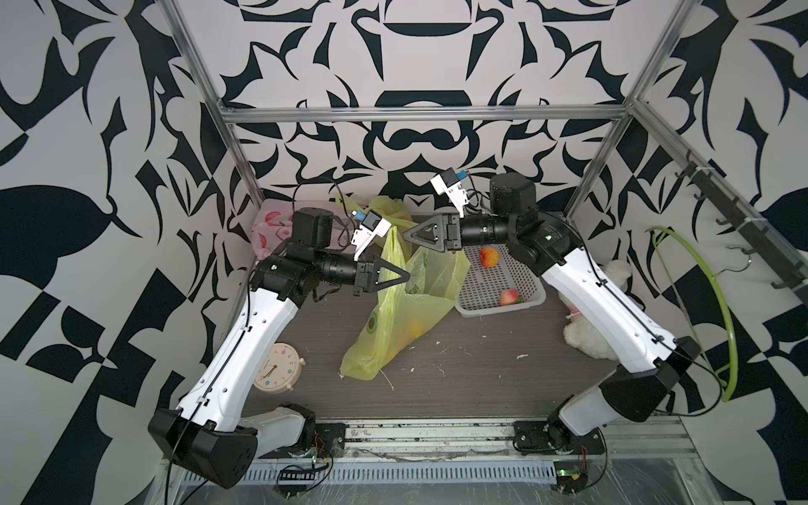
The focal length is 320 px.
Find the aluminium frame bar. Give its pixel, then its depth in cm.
(227, 113), 92.6 cm
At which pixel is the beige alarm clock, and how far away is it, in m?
(280, 370), 0.832 m
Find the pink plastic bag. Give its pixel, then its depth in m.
(269, 231), 1.105 m
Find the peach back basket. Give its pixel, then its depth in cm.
(508, 297), 92.9 cm
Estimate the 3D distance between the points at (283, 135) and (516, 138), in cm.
74.7
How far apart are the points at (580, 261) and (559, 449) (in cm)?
51.5
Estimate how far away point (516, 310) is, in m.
0.87
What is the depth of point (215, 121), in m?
0.94
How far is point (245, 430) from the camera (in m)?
0.46
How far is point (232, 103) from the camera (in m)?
0.94
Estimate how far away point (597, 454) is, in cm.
73.4
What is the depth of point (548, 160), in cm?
109.7
